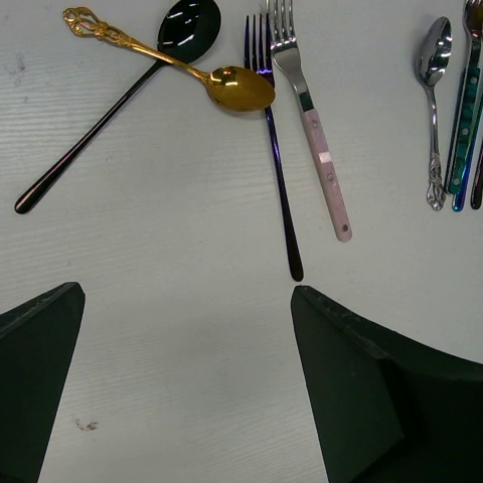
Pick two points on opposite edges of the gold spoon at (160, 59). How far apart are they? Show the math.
True span ≈ 15.9 cm
Endpoints: (68, 24), (272, 102)
Span in pixels = √((272 − 68)² + (102 − 24)²) = 218 px
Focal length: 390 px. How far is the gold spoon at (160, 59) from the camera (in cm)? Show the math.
Distance from the camera = focal length × true span / span in pixels = 390 × 15.9 / 218 = 28.4 cm
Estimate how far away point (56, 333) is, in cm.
12.4
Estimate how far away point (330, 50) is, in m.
0.33
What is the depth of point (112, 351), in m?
0.31
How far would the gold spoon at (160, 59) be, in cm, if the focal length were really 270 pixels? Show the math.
Distance from the camera = focal length × true span / span in pixels = 270 × 15.9 / 218 = 19.7 cm
